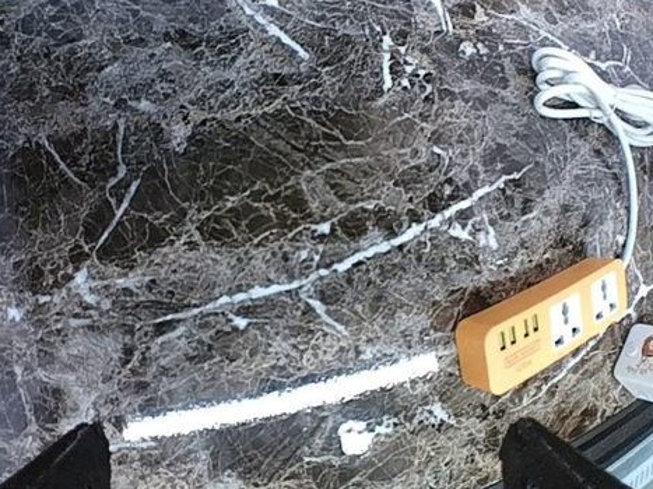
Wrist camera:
> From the viewpoint of someone looking out from the camera, is the orange plastic power strip on their left or right?
Right.
> If a vertical line through the gripper splits the frame and I delete the piece holding the orange plastic power strip, is it the right or left piece that gets deleted?
Right.
